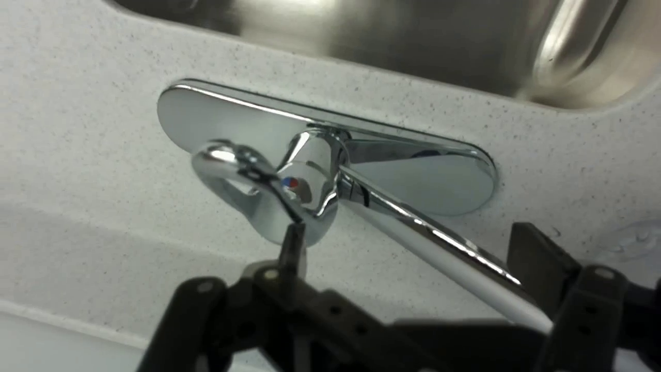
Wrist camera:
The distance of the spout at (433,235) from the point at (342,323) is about 13.5 centimetres.
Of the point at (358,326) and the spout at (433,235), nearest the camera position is the point at (358,326).
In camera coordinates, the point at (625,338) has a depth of 11.4 centimetres.
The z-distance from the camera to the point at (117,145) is 31.7 centimetres.
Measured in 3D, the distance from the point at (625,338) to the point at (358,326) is 8.8 centimetres.
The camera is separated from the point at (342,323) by 8.7 centimetres.
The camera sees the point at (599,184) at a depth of 26.5 centimetres.
